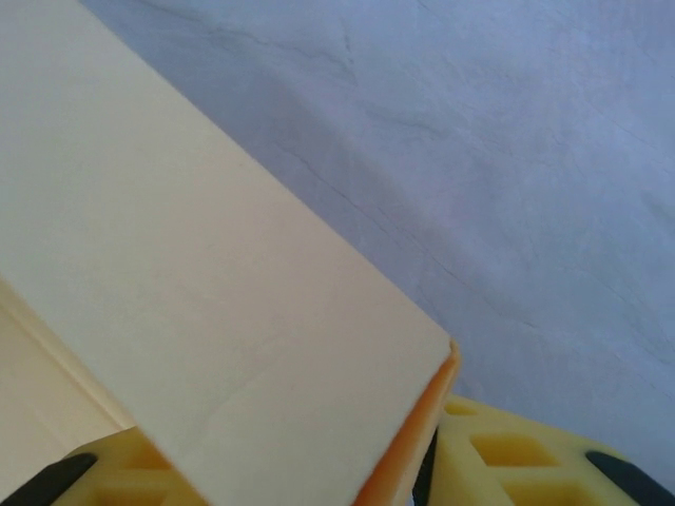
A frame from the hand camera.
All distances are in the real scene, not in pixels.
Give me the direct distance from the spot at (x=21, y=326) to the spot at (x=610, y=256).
Around 25.7 centimetres.
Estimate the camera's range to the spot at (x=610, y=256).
I'd estimate 20.6 centimetres.
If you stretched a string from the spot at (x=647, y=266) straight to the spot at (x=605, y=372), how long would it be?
6.4 centimetres or so.
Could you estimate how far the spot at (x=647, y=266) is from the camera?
20.8 centimetres.
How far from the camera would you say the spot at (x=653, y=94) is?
25.0 centimetres, roughly.
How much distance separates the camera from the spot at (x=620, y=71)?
25.0 centimetres.
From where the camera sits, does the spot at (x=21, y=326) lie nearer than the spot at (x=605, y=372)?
Yep.
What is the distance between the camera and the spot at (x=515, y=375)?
About 17.6 centimetres.
